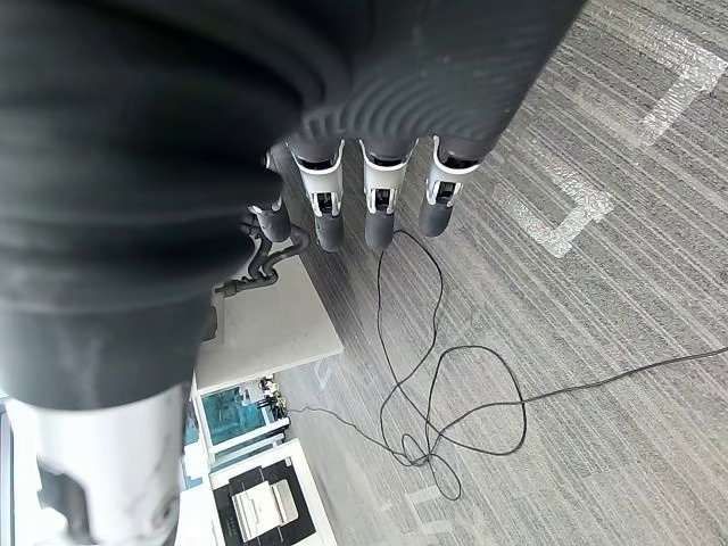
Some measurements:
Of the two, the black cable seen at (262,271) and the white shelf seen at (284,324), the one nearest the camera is the black cable.
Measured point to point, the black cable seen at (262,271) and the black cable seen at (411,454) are eight hundred eighty-three millimetres apart.
